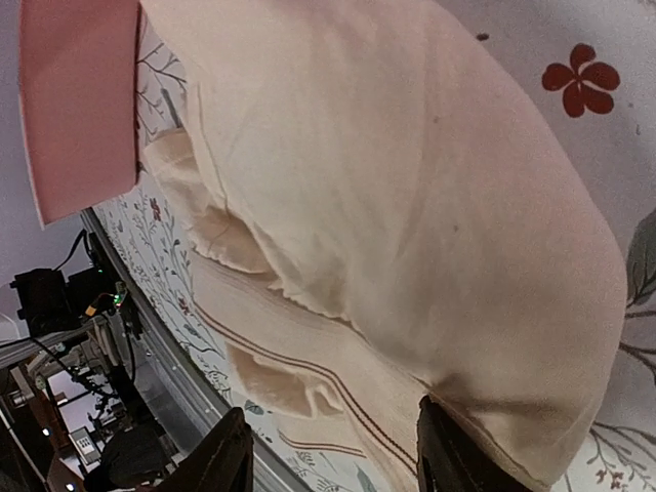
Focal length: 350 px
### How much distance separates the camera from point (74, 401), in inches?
It's about 106.2 in away.

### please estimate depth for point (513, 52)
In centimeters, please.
6.5 cm, roughly.

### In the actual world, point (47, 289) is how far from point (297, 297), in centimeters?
I'd say 42.8 cm.

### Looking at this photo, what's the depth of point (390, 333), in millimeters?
Maybe 101 mm.

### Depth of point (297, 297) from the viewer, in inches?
Somewhere near 4.7 in.

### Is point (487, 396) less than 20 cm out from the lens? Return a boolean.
True

